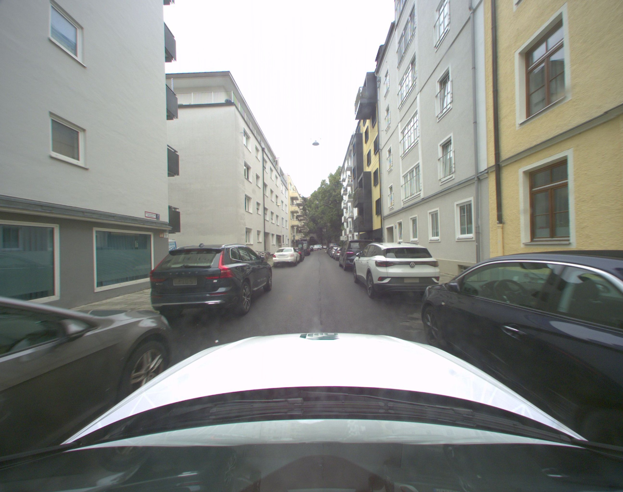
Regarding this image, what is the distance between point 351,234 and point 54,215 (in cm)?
3582

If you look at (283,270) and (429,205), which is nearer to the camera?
(429,205)

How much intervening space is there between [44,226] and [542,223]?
1257cm

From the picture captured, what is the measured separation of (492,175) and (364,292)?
5.68m

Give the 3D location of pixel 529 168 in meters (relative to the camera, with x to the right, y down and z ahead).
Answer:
(5.79, -2.05, 6.32)

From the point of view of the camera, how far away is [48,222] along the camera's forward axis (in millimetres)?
5418

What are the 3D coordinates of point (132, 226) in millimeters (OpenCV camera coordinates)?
(-6177, -597, 7830)

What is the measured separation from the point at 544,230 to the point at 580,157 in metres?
1.95

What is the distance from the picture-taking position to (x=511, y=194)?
689 cm

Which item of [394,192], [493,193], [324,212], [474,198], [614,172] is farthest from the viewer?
[324,212]

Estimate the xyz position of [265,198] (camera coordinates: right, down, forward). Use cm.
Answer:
(-576, -516, 2647)

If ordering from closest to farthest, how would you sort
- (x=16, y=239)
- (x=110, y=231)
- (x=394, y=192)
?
(x=16, y=239) → (x=110, y=231) → (x=394, y=192)

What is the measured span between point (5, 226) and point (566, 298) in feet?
29.0

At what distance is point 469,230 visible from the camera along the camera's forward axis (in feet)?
29.8

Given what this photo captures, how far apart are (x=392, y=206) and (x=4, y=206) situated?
18033mm

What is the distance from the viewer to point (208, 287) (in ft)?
15.2

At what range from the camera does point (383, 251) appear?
20.6 feet

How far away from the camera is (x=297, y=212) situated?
1898 inches

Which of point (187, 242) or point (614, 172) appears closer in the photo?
point (614, 172)

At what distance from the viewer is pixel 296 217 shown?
55.7 metres

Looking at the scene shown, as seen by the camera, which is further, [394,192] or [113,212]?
[394,192]

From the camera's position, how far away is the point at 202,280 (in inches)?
183

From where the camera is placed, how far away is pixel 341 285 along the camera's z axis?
874 centimetres
